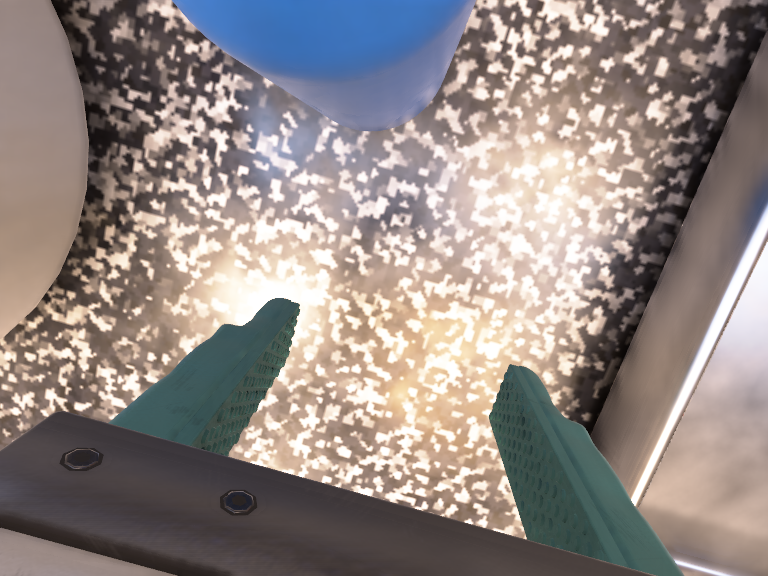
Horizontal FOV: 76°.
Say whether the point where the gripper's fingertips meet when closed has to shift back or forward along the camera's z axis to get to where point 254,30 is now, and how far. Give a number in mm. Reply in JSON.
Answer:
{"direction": "back", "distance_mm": 102}

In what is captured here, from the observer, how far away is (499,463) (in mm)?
269

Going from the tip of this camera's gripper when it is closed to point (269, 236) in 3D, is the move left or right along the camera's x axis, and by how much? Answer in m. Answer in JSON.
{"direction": "left", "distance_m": 0.062}

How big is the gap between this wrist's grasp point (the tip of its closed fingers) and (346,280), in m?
0.076

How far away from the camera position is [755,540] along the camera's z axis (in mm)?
252

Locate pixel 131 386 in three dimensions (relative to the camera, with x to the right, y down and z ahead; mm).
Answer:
(-138, 54, 268)

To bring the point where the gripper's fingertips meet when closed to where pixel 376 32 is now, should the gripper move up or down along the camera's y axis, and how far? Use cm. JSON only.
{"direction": "up", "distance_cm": 7.1}

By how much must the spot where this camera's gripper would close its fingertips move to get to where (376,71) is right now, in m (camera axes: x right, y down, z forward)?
(-0.006, -0.069, -0.089)

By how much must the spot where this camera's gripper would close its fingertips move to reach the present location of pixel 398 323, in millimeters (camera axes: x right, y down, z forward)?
(3, -9, 69)

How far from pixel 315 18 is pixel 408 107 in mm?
100

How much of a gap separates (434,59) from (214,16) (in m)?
0.053

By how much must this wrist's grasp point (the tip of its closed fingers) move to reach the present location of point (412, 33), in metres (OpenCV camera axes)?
(0.000, -0.072, -0.097)

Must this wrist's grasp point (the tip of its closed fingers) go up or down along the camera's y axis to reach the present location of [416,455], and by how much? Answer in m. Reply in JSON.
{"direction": "down", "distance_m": 0.064}

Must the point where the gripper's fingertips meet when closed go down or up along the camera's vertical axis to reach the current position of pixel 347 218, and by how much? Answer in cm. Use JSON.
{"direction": "up", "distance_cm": 6.2}

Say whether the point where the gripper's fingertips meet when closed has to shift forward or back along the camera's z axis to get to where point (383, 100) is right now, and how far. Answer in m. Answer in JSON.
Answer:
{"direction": "back", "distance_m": 0.050}

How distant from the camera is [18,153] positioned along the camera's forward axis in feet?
0.549

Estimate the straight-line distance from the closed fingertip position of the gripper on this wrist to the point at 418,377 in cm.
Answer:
7.9

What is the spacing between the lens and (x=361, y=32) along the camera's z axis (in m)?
0.082

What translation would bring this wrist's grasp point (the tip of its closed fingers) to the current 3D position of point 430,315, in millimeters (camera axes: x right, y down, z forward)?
(19, -14, 67)

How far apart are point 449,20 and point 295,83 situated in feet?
0.108
